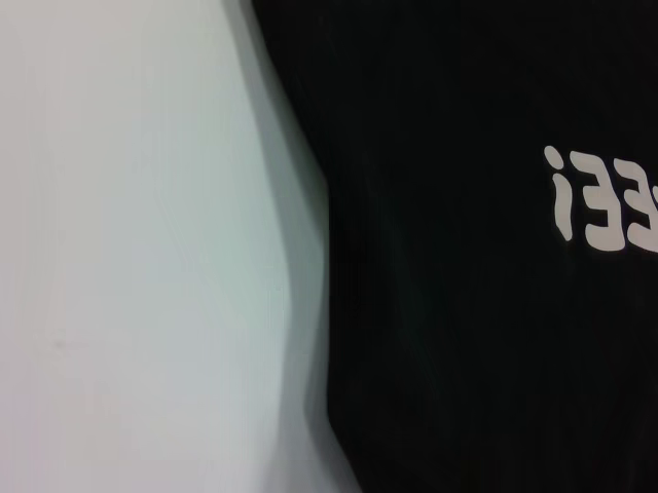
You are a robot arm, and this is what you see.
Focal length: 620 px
Distance of the lettering near (601, 205) from the lens? I need it in meters. Answer in a sentence.

That's 0.317 m.

I'd like the distance from the camera to the surface at (464, 49). I need it in meters. Tell me briefly.

Around 0.294 m.

which one is more distant the surface at (387, 330) or the surface at (108, 229)
Tell me briefly.

Probably the surface at (387, 330).

Which one is more distant from the lens: the surface at (388, 111) or the surface at (123, 328)? Tell me briefly.

the surface at (388, 111)

Give me the range from the camera to the surface at (438, 245). I need it in meters. Answer in a sentence.

Its depth is about 0.243 m.

Q: distance between the surface at (388, 111) and the surface at (464, 49)? I need it in meters. Tell me briefly.

Best guess: 0.072 m.

